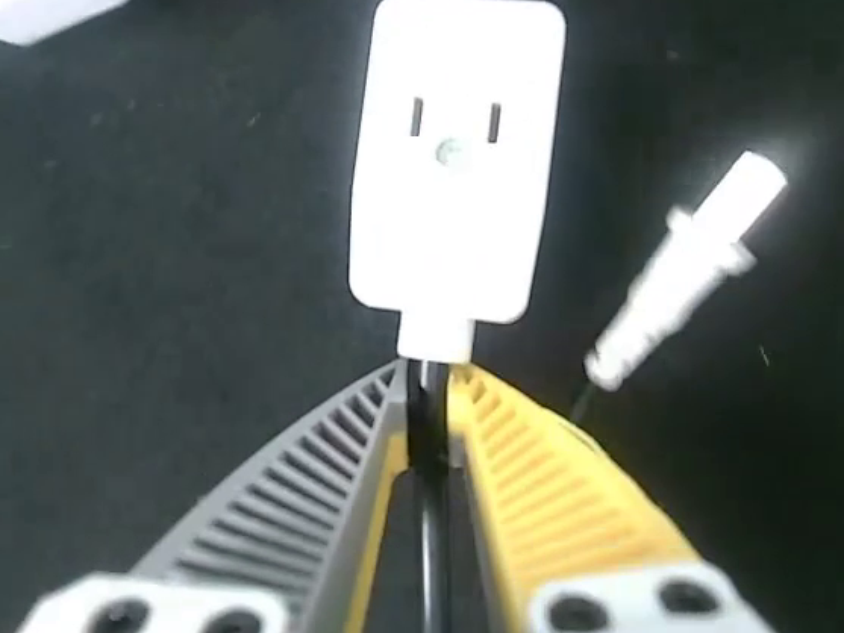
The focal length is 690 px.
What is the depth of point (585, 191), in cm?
14.4
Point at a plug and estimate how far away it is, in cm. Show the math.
Pixel: (464, 68)
Edge pixels: (355, 165), (546, 188)
Span in the image = sqrt((546 - 355)**2 + (188 - 165)**2) = 192 px
Physical span ~ 3.0 cm
Depth = focal length * physical span / span in the image = 690 * 3.0 / 192 = 10.8 cm
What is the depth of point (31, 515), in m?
0.159
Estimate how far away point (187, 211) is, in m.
0.147
